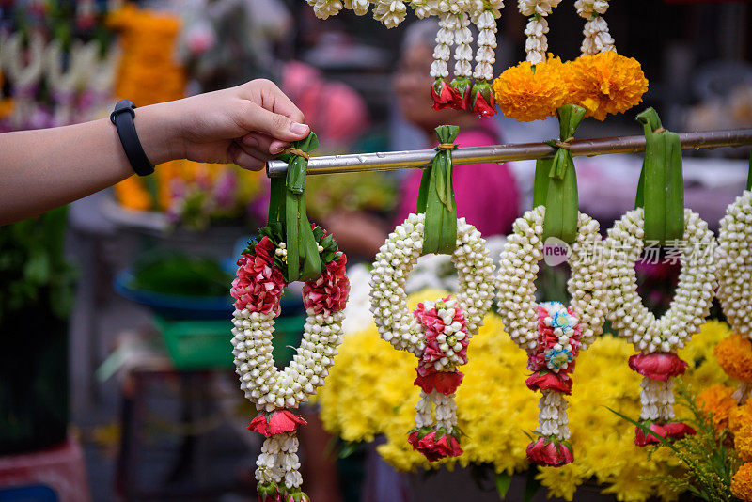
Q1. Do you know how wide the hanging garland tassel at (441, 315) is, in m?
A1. 0.091 m.

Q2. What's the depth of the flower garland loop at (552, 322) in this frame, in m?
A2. 0.902 m.

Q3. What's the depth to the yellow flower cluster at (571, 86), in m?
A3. 0.903 m.

